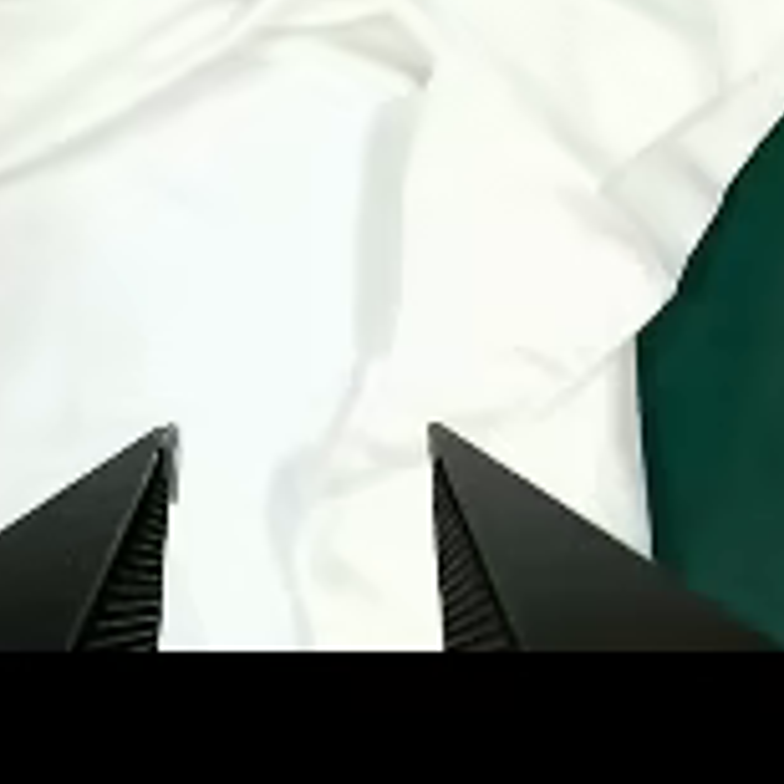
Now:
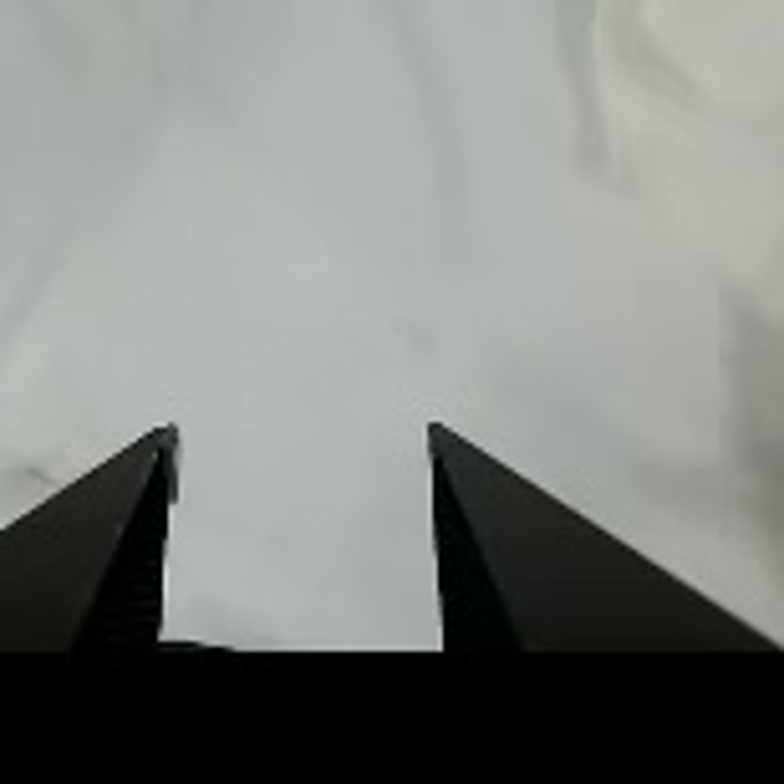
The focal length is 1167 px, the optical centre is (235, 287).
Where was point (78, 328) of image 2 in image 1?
out of view
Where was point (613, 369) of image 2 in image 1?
out of view
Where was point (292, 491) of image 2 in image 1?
out of view
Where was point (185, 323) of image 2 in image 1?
out of view
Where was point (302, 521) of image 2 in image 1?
out of view
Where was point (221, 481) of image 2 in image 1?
out of view
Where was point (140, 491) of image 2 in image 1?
on the gripper
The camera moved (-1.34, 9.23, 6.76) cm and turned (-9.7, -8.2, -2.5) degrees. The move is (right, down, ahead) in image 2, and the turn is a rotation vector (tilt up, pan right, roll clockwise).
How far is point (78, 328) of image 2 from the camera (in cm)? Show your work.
Match in image 1: out of view, so can't triangulate
Depth by eye ~ 38.4 cm
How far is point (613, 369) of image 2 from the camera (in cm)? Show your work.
Match in image 1: out of view, so can't triangulate
Depth by eye ~ 33.1 cm
